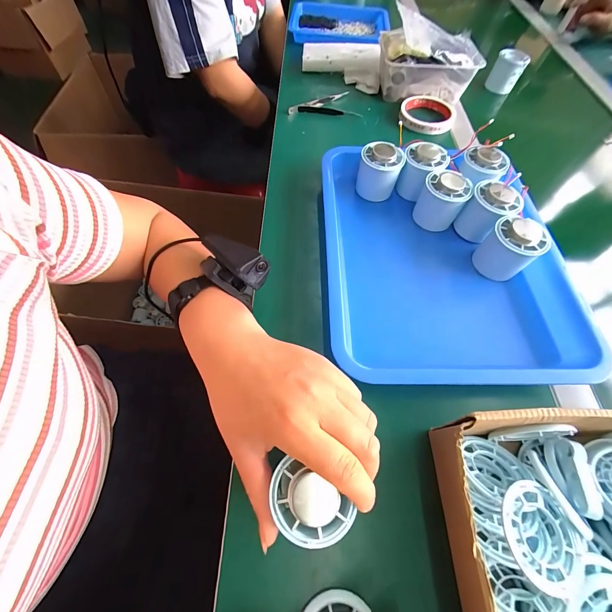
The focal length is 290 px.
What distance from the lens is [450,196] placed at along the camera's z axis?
32.4 cm

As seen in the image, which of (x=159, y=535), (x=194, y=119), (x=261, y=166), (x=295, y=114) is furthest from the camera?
(x=261, y=166)

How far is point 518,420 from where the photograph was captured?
0.640 feet

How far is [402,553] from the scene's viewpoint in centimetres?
21.9

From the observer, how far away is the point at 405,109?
1.608 feet

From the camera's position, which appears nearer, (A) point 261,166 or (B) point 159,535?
(B) point 159,535

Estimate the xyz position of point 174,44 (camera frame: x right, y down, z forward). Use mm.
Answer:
(-223, -445, 486)

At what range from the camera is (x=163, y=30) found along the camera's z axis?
1.560 feet

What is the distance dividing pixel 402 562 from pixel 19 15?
8.517ft

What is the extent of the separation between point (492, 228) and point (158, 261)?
14.41 inches

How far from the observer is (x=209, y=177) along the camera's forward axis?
895mm

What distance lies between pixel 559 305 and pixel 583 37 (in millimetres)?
963

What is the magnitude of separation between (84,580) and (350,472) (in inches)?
18.07

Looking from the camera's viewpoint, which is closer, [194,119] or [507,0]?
[194,119]

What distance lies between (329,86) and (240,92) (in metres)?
0.182

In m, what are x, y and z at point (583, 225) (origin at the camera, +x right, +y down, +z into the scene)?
(0.838, -0.244, 0.863)

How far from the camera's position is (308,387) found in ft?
0.592

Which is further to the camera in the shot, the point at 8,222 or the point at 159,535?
the point at 159,535

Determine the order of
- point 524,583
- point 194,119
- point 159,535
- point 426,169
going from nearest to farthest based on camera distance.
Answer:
point 524,583
point 426,169
point 159,535
point 194,119

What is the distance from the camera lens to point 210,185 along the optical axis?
90.9 centimetres

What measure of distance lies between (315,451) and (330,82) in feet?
2.143

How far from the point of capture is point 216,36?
0.504 metres

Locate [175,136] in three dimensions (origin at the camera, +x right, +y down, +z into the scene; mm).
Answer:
(-356, -463, 781)
